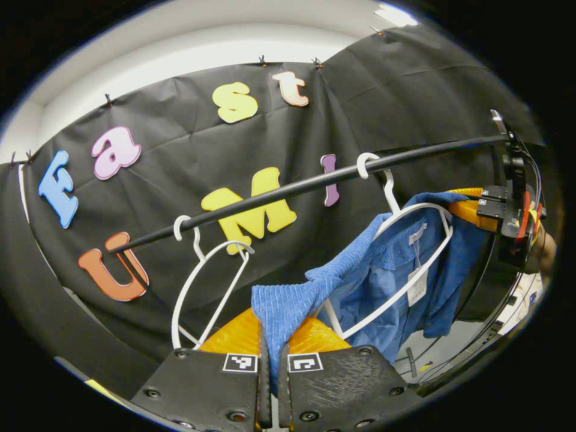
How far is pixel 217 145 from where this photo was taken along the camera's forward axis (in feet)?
2.065

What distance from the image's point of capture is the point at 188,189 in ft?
1.969

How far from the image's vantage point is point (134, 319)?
1.650 feet

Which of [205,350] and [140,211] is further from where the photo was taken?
[140,211]

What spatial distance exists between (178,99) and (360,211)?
1043 millimetres

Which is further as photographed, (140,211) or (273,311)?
(140,211)

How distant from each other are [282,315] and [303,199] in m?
0.716

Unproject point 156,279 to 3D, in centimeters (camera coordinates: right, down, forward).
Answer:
(-48.2, 26.7, 55.4)

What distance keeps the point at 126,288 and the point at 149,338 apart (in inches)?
12.91

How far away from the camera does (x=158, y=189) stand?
54.7 centimetres

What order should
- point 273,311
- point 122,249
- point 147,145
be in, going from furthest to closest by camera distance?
point 147,145, point 122,249, point 273,311

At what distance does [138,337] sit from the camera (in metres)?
0.500

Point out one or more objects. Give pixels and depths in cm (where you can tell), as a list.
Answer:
- empty hanger [188, 282]
- black rail [280, 192]: 24.2 cm
- white hanger [406, 211]

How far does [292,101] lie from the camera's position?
0.733 m

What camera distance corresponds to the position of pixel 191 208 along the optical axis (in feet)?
1.997

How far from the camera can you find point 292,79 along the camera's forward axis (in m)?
0.716

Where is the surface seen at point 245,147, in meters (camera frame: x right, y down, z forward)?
(-0.160, -0.301, 0.681)

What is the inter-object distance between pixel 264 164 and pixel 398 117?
2.212ft
